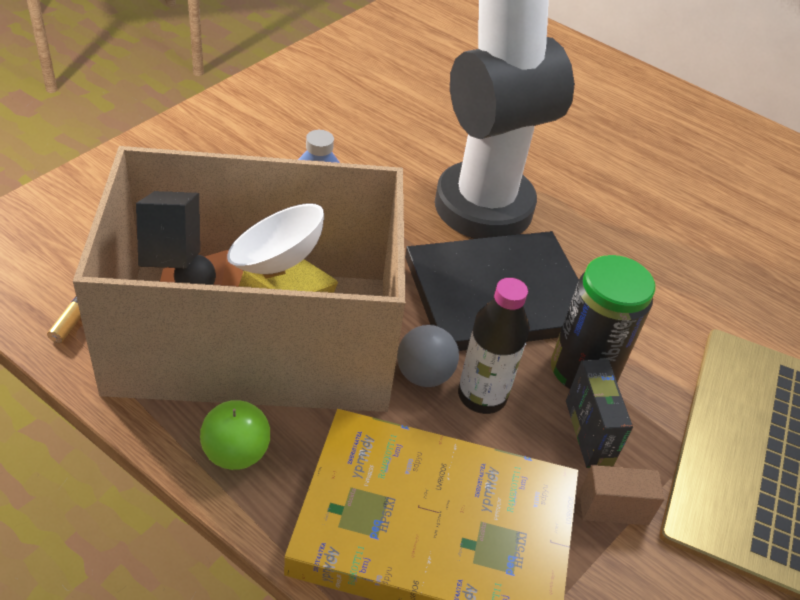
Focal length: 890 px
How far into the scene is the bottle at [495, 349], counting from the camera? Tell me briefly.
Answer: 878 mm, roughly.
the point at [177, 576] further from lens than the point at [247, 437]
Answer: Yes.
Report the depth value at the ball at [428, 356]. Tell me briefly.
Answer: Somewhere near 924 mm.
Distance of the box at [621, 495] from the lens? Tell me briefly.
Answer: 842 mm from the camera.
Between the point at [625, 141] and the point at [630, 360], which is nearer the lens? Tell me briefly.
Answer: The point at [630, 360], it seems.
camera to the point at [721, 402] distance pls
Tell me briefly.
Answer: Roughly 985 mm from the viewpoint.
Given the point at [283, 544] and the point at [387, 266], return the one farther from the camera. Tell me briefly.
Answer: The point at [387, 266] sits farther back.
